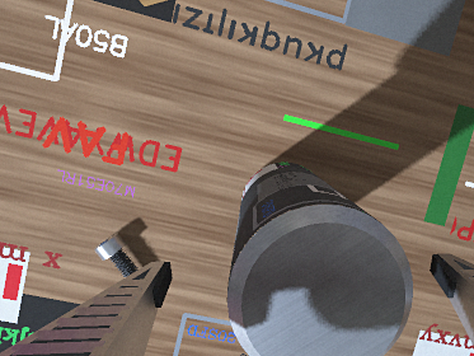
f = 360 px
pre-approach end effector alignment for the spot at pixel (83, 155): Left 122 millimetres, up 3 millimetres
the bolt L/R of the fingertips: Left
jaw tips to the bolt forward along the approach axis: 85 millimetres
Euclidean distance to the can from fingertips: 23 millimetres
forward gap from the jaw tips along the approach axis to the spot at pixel (83, 155): 110 millimetres
